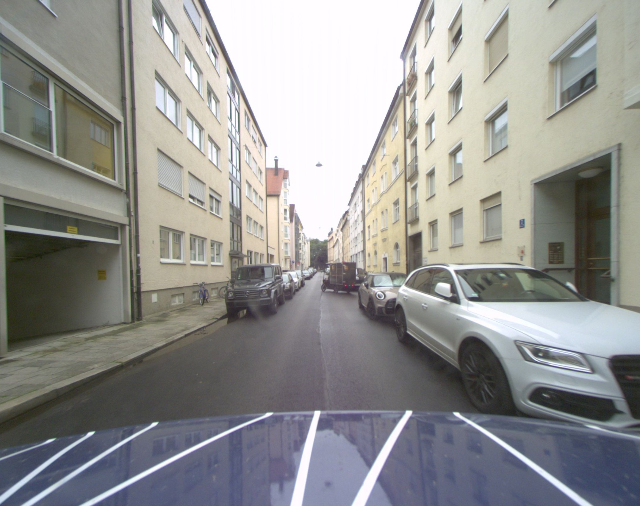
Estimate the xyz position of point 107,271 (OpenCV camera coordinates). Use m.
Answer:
(-6.17, 0.56, 7.78)

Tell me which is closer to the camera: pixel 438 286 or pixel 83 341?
pixel 438 286

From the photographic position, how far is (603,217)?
21.6ft

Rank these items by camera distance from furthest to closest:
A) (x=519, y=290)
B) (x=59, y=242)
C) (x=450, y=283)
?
(x=59, y=242), (x=519, y=290), (x=450, y=283)

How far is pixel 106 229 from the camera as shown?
736 centimetres

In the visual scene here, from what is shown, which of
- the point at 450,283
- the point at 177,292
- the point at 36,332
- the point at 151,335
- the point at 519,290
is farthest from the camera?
the point at 177,292

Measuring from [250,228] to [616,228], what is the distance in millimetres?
21245

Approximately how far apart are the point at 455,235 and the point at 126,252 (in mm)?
12467

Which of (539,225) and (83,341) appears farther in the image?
(539,225)

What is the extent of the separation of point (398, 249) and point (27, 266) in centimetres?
2033

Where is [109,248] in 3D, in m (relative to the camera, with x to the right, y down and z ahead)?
(-5.78, -0.10, 7.44)

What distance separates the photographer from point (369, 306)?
8111 millimetres

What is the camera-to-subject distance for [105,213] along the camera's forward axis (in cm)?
734

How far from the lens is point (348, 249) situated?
5831 centimetres

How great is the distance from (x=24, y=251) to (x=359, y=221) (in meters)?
37.7

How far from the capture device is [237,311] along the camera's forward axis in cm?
936

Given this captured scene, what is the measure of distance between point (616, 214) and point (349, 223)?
51.3 meters

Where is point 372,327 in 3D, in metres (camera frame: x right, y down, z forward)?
(1.48, 2.13, 7.52)

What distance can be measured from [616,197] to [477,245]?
15.8 feet

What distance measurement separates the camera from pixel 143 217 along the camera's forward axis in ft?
29.4

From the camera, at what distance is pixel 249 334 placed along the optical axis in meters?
7.32

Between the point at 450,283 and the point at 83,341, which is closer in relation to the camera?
the point at 450,283

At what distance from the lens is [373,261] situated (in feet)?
101
